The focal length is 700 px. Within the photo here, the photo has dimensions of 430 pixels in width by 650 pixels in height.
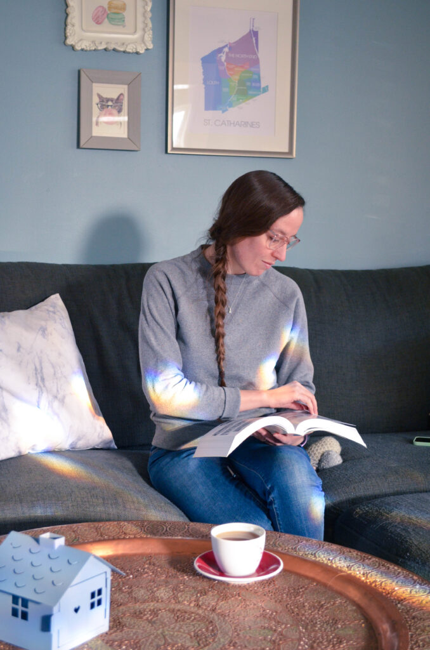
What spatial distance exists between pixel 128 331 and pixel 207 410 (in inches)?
20.3

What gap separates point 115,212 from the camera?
236 cm

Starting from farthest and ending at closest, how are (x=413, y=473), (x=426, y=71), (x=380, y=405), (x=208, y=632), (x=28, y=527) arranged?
(x=426, y=71) > (x=380, y=405) > (x=413, y=473) > (x=28, y=527) > (x=208, y=632)

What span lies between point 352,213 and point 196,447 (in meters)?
1.39

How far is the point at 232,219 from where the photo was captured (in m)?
1.75

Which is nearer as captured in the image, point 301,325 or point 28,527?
point 28,527

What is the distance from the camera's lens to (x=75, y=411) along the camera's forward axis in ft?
5.92

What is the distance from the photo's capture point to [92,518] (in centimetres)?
143

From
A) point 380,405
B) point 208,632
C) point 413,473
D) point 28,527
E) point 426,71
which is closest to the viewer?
point 208,632

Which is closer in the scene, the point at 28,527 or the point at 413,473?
the point at 28,527

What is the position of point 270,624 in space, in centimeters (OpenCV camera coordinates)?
(7, 36, 84)

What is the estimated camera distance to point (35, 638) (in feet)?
2.47

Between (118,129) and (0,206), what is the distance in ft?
1.52

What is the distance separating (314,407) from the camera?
1.72m

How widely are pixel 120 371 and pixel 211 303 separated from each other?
1.34 ft

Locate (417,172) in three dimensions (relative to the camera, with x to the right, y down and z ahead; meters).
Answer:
(0.77, -0.58, 2.65)

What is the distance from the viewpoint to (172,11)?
7.64ft

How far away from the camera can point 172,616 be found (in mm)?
845

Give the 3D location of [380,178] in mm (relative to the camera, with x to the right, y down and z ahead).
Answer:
(622, -551, 2615)

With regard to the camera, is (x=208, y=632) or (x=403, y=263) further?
(x=403, y=263)

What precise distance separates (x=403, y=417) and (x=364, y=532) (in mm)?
784

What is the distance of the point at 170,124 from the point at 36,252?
0.63 meters

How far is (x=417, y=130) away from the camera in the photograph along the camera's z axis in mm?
2637
